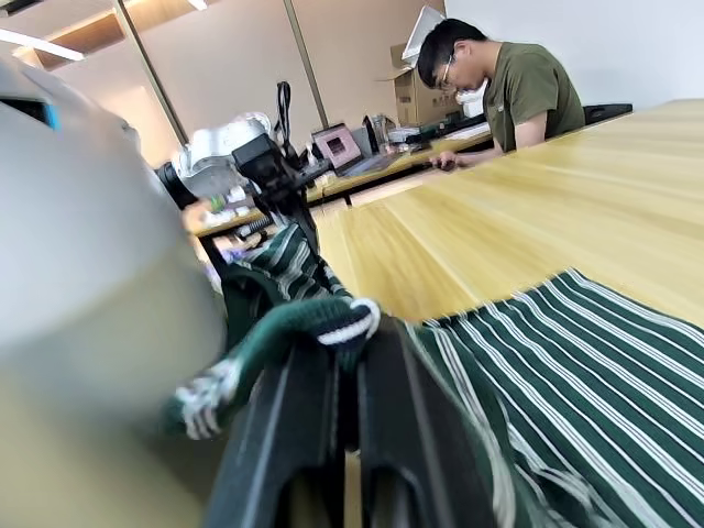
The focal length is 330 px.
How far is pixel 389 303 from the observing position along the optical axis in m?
0.457

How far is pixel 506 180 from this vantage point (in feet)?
2.593

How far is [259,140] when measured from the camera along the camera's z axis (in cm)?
32.3

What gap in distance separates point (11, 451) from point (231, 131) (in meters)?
0.347

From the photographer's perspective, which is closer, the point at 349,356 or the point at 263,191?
the point at 349,356

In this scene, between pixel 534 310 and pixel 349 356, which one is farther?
pixel 534 310

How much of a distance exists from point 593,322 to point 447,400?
0.302 metres

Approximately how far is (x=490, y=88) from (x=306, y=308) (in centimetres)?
131.4

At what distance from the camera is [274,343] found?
0.068 m

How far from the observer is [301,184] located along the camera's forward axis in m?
0.351

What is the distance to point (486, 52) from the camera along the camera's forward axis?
3.587ft

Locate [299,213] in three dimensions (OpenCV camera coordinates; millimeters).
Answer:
(-57, -77, 359)

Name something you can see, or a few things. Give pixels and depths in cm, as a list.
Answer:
- striped hem [319,319]: 6.9 cm

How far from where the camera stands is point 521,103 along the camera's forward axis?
100.4 centimetres

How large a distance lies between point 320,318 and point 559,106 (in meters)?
1.225

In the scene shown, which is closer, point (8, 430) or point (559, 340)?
point (8, 430)

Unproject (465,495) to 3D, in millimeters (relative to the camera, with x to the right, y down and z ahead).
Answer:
(18, 33, 52)

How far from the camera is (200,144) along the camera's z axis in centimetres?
40.2
